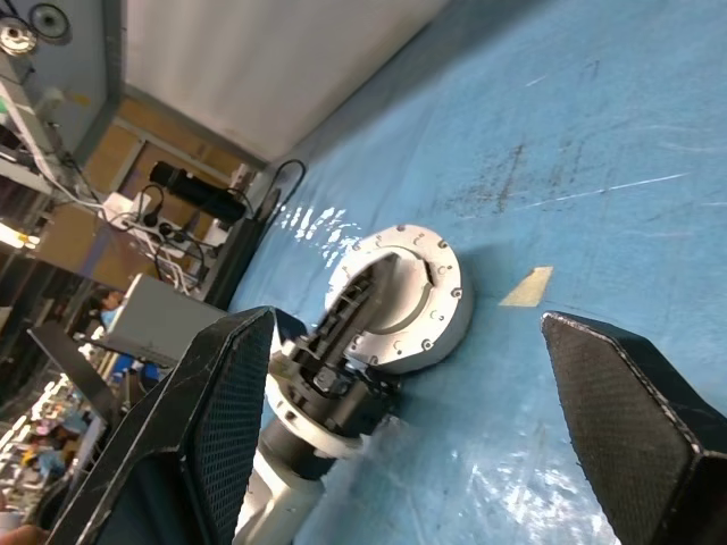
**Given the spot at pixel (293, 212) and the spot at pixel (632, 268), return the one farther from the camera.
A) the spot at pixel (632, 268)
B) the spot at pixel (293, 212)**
B) the spot at pixel (293, 212)

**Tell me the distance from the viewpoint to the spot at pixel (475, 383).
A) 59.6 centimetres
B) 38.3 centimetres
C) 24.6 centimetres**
C) 24.6 centimetres

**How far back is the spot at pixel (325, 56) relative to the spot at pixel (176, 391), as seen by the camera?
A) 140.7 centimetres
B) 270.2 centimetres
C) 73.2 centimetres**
C) 73.2 centimetres

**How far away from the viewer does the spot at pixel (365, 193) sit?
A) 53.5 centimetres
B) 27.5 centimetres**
A) 53.5 centimetres

